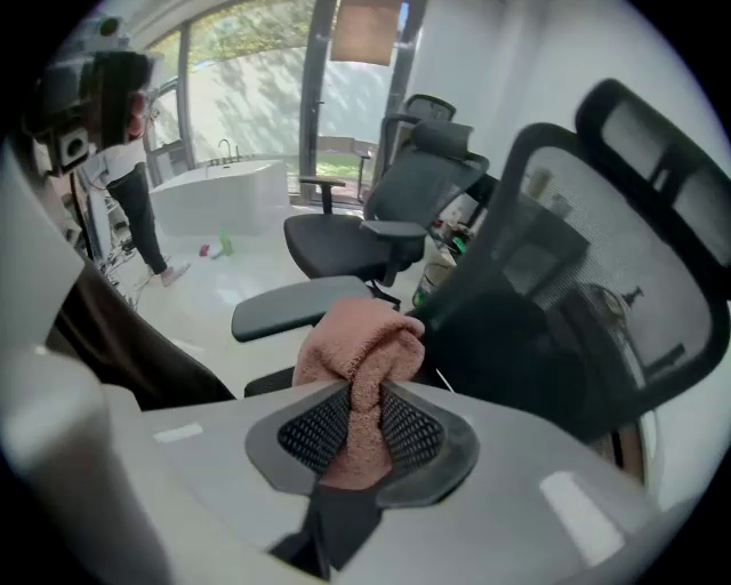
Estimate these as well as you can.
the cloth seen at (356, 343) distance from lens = 10.1 cm
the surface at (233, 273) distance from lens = 107.7 cm
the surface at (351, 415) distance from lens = 9.7 cm
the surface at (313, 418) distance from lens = 6.7 cm
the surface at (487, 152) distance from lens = 104.7 cm
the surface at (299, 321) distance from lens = 25.7 cm
